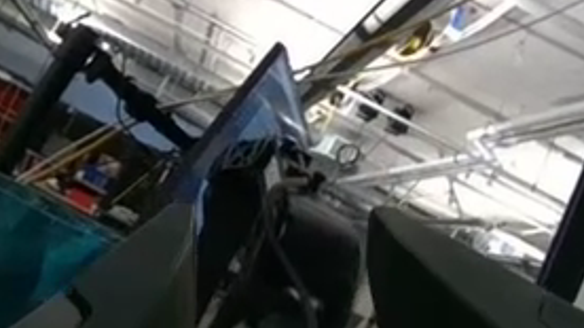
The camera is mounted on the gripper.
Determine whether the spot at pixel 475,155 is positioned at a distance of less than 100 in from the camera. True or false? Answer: false
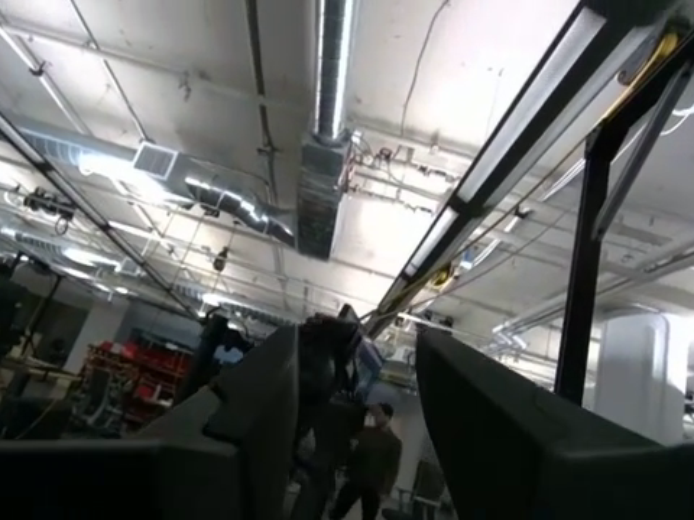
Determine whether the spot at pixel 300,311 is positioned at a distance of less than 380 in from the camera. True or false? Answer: true
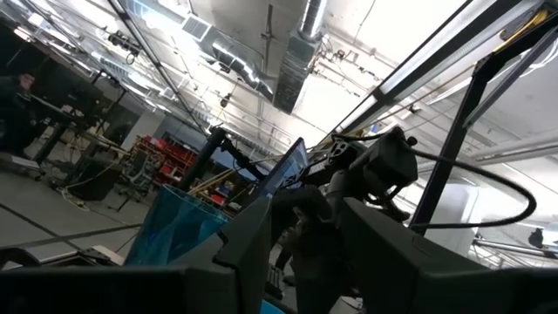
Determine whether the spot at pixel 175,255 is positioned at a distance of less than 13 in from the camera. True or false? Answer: true
